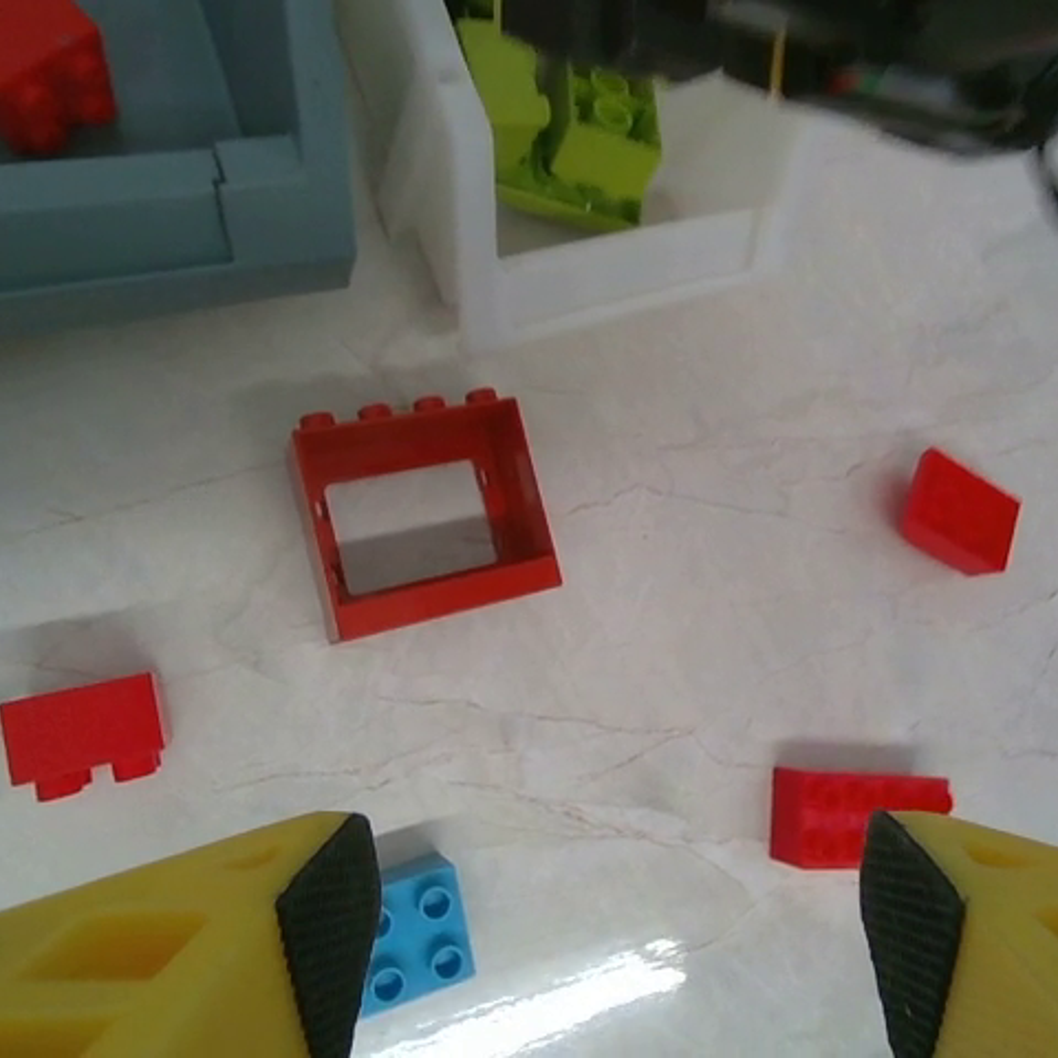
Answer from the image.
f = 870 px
Question: With y measured downward from the top of the image, whose center has the higher y number, the blue brick at x=415, y=937 or the small red brick at x=82, y=730?
Answer: the blue brick

Question: If this image were projected onto a thin translucent screen, which side of the blue brick at x=415, y=937 would the small red brick at x=82, y=730 seem to be on, left or right, to someone standing beside the projector?
Answer: left

Question: Printed on a clear overhead transparency and flipped over, which side of the small red brick at x=82, y=730 would the blue brick at x=415, y=937 show up on, left or right?
Answer: left

